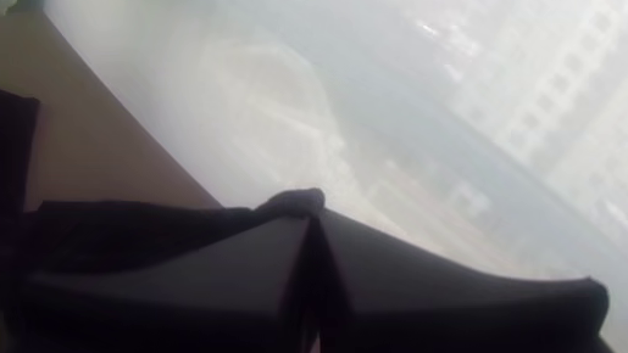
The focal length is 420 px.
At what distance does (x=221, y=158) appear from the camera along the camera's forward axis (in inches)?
35.69

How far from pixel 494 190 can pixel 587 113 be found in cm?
19.4

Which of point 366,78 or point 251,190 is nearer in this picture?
point 366,78

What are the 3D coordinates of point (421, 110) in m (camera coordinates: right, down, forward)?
(0.168, -0.101, 0.635)

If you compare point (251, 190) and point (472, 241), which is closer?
point (472, 241)

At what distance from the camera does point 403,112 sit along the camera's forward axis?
25.69 inches

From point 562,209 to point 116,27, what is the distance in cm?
105.6

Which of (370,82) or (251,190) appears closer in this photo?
(370,82)

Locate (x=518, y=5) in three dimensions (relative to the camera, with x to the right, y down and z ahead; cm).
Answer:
(27.7, -22.0, 47.8)

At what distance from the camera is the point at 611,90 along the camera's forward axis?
454 millimetres

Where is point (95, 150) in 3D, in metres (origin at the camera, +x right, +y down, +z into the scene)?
(-0.328, -0.030, 0.570)

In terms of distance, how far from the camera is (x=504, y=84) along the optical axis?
0.546 m

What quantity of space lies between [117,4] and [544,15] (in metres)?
0.941

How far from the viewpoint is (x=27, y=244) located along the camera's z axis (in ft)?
1.323

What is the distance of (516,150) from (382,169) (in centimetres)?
23.3

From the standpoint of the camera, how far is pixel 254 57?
2.473 ft

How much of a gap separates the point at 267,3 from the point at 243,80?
167 millimetres

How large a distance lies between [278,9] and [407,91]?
0.266 m

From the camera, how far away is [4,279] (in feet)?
1.168

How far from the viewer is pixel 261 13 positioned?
0.702 m

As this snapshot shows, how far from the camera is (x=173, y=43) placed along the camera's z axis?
0.850 meters
